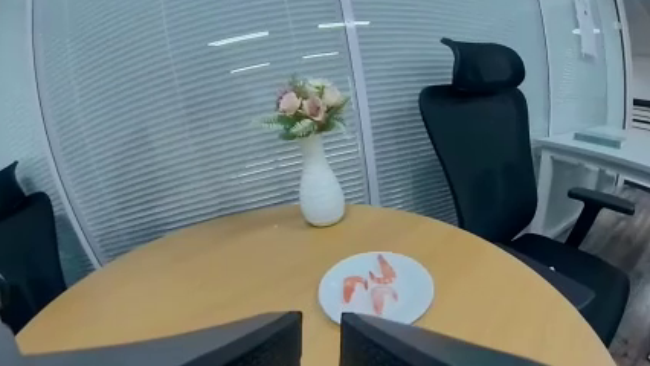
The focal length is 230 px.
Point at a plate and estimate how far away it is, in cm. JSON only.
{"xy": [415, 304], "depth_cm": 25.4}
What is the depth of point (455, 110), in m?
0.570
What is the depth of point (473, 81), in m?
0.543
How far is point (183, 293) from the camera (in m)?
0.360
